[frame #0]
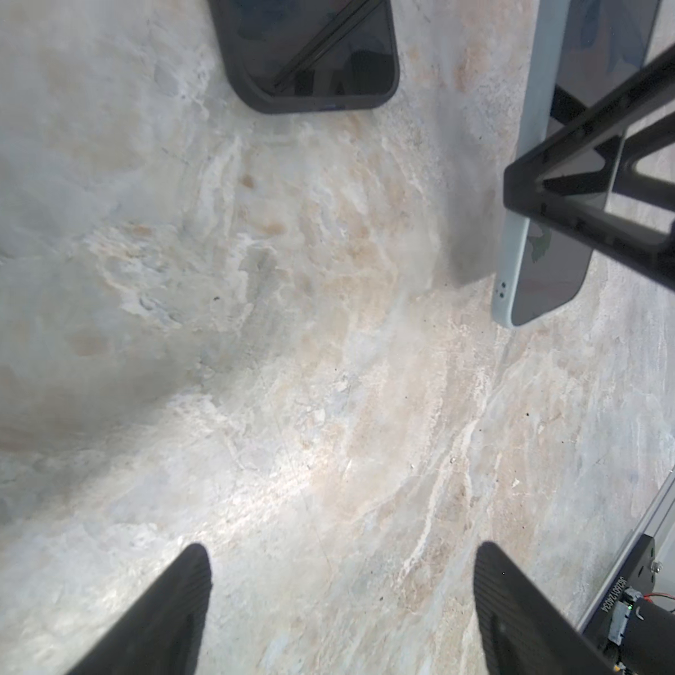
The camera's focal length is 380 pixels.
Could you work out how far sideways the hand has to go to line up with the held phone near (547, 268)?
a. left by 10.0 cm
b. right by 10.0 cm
b.
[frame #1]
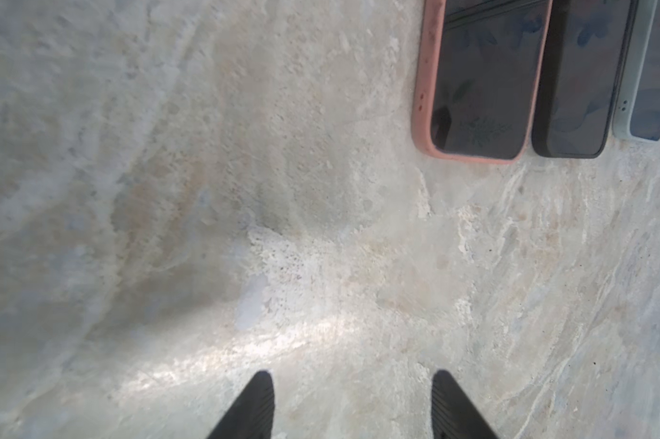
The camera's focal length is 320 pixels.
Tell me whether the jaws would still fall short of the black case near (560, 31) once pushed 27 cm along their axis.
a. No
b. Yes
a.
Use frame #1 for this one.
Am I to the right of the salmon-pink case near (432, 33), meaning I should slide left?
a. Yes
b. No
b.
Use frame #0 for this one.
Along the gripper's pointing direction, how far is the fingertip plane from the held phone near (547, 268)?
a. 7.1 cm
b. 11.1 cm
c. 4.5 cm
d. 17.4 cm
b.
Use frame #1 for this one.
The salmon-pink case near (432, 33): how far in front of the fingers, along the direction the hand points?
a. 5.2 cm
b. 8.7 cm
b.
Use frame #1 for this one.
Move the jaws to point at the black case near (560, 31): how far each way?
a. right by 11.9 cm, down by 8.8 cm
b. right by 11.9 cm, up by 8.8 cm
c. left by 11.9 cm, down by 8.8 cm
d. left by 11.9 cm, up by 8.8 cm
b.
